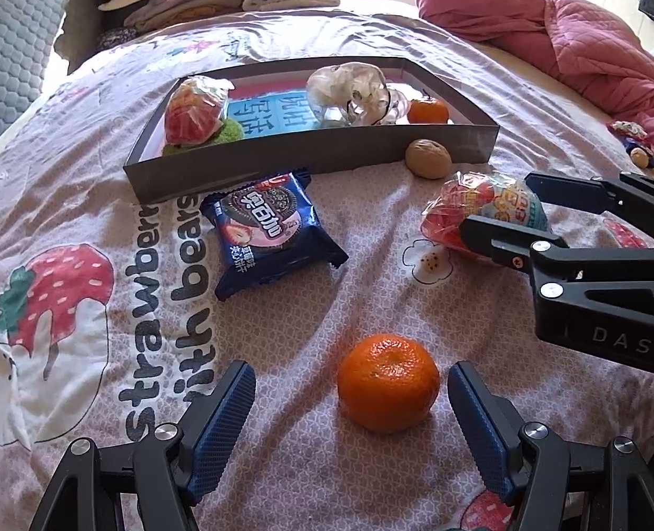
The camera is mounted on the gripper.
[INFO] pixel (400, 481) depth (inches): 4.1
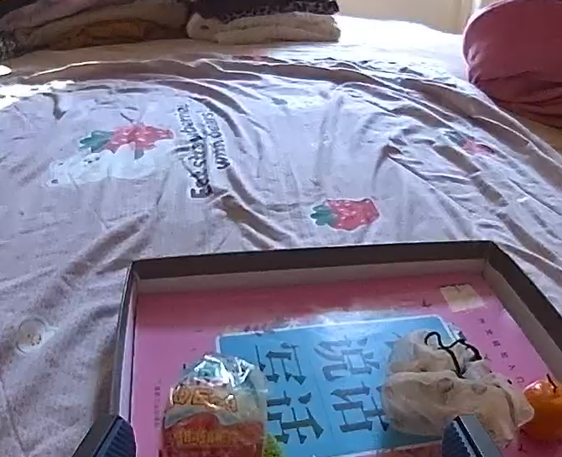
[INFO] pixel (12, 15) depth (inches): 43.1
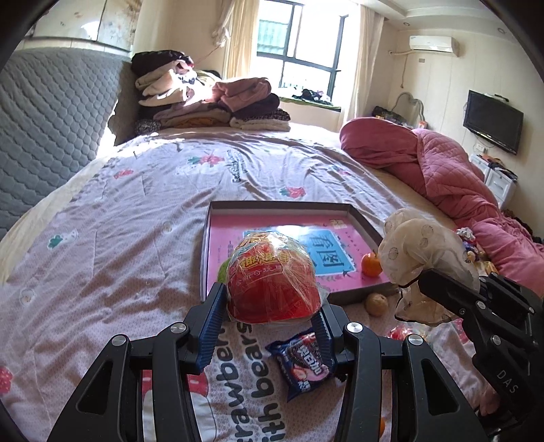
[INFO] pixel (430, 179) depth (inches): 23.1
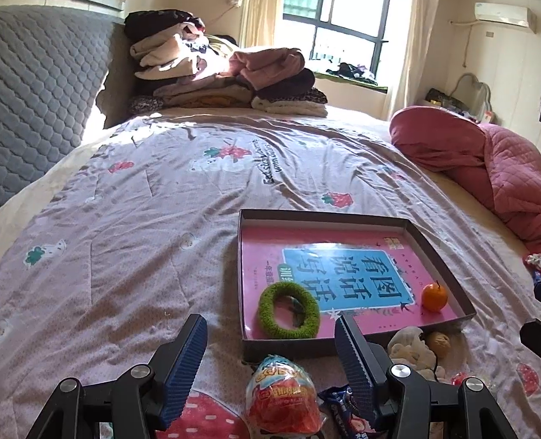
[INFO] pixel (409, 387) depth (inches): 2.3
